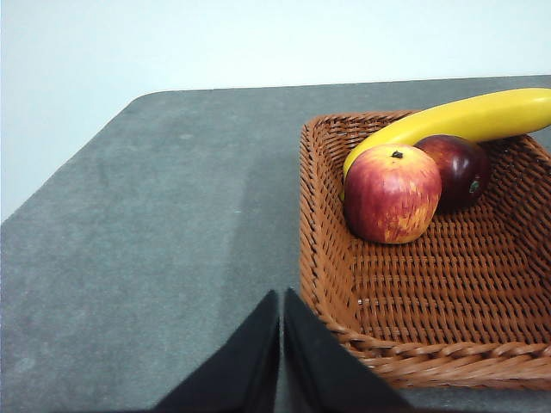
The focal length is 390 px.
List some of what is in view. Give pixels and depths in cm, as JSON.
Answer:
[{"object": "wicker basket", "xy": [413, 345], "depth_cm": 17.0}]

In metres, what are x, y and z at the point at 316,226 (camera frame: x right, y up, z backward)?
(0.021, -0.012, -0.242)

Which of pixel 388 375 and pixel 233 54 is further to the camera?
pixel 233 54

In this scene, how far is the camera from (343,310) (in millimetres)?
232

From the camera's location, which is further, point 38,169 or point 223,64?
point 38,169

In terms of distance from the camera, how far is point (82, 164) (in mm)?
474

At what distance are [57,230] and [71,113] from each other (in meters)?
0.445

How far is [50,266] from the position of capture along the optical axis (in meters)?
0.322

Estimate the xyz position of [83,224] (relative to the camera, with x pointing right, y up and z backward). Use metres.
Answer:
(-0.186, -0.017, -0.369)

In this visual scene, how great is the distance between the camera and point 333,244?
0.260 metres

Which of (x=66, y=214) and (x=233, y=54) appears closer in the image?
(x=66, y=214)

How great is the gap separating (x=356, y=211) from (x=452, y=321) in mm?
97

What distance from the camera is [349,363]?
0.080 m

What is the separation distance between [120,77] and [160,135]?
0.224 meters

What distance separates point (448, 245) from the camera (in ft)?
1.005

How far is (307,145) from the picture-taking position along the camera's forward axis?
341mm

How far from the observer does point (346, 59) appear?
66.5cm

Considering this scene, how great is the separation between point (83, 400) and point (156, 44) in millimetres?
589
